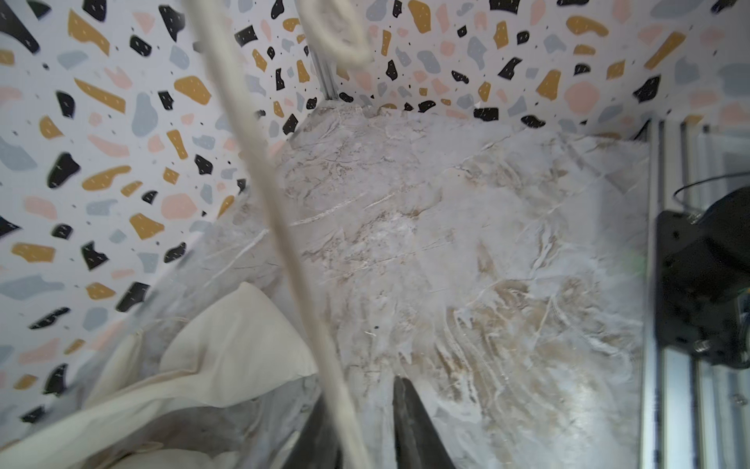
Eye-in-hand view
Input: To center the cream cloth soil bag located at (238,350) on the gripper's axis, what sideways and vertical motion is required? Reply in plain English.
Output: The in-plane displacement from the gripper axis to the cream cloth soil bag located at (238,350) amounts to 152 mm left and 151 mm down.
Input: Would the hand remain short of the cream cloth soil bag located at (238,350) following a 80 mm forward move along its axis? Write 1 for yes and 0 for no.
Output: 1
